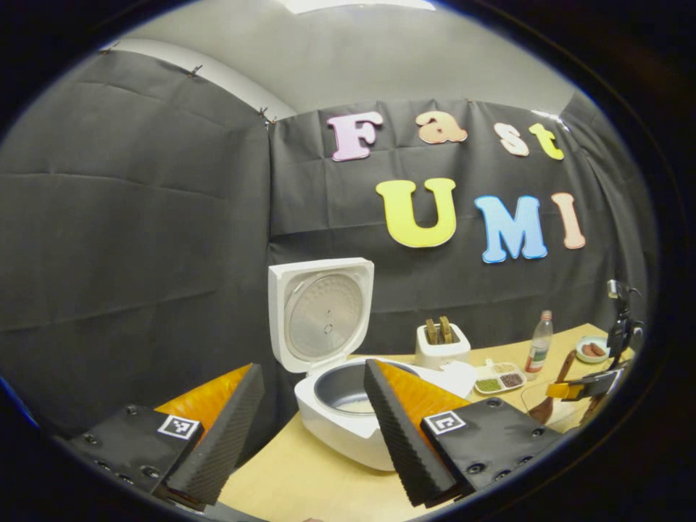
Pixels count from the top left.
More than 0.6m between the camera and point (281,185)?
Yep.
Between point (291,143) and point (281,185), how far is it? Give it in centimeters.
About 31.8cm.
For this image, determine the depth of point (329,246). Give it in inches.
About 40.5in.
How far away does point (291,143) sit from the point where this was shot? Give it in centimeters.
About 114.0cm.
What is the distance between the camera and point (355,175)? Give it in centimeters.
About 103.8cm.
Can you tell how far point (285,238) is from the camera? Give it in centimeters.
About 107.7cm.
